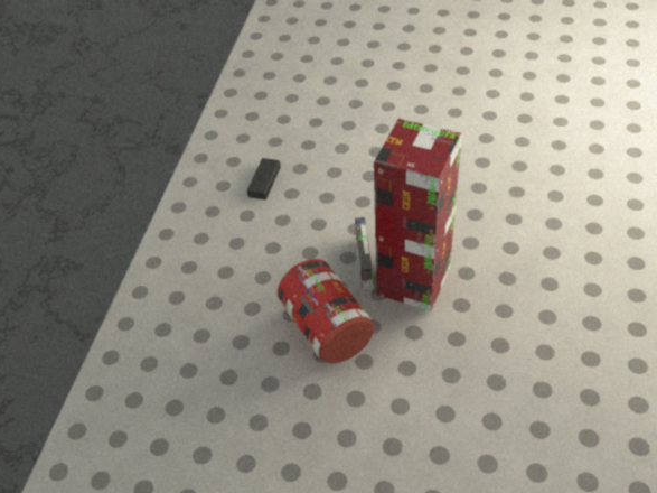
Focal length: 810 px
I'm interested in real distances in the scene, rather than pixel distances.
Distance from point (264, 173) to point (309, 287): 0.27 meters
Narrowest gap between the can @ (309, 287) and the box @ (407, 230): 0.04 meters
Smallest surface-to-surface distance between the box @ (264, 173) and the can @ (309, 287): 0.18 meters
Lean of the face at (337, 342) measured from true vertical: 1 degree
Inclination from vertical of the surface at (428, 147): 90 degrees
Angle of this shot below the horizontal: 49 degrees
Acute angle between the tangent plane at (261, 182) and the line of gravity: 89 degrees
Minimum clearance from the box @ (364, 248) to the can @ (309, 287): 0.03 meters
